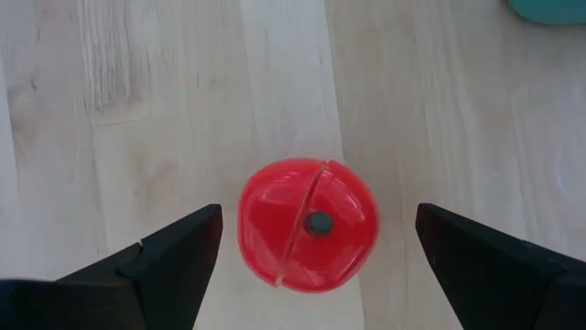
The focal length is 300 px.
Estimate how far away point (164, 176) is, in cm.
16.1
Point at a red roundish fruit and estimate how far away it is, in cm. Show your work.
Pixel: (309, 225)
Opposite edges: (308, 159), (308, 291)
Apparent size = 291 - 159 = 132 px
True size ≈ 5.2 cm
Depth = focal length * true size / apparent size = 300 * 5.2 / 132 = 11.8 cm
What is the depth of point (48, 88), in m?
0.163
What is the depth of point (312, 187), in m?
0.114
